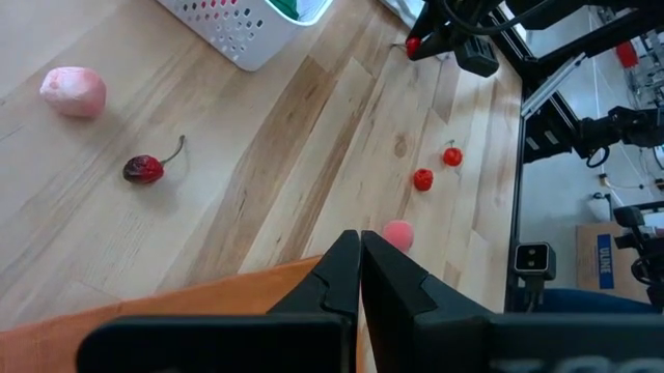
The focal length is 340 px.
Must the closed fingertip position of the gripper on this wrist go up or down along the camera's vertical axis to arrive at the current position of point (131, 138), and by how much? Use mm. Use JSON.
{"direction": "up", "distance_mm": 54}

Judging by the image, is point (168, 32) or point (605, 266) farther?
point (605, 266)

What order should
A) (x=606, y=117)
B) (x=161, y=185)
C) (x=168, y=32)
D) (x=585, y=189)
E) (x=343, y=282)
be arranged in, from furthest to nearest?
(x=585, y=189) > (x=606, y=117) > (x=168, y=32) > (x=161, y=185) > (x=343, y=282)

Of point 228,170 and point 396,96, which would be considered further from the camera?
point 396,96

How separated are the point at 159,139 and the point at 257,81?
10.4 cm

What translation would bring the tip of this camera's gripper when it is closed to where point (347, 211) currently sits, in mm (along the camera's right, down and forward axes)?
(2, 3, 218)

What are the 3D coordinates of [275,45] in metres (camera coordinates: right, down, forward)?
(-0.045, -0.110, 0.255)

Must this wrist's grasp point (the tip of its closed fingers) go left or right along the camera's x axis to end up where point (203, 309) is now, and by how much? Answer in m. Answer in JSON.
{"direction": "left", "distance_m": 0.097}

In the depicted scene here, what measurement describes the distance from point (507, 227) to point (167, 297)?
1.568ft

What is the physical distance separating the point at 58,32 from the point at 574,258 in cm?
357.9

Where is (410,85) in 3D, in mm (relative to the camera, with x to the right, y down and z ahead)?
(101, -139, 448)

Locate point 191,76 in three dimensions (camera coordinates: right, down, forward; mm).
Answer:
(-113, -90, 265)

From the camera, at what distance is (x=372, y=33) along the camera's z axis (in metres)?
0.43

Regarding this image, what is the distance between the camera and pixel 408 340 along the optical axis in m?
0.06

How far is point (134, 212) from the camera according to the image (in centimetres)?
21.9

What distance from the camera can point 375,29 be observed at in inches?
16.92

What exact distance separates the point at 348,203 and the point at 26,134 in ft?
0.79

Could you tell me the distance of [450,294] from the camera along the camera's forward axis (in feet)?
0.21

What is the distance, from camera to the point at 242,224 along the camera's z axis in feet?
0.86

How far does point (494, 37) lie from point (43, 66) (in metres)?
0.71

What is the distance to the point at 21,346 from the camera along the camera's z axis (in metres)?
0.17

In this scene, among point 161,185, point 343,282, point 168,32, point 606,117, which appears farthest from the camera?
point 606,117

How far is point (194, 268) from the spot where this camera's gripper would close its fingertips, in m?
0.17

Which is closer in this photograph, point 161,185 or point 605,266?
point 161,185

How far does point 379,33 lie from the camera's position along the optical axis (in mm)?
433

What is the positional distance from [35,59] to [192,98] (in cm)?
9.3

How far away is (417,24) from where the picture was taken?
16.55 inches
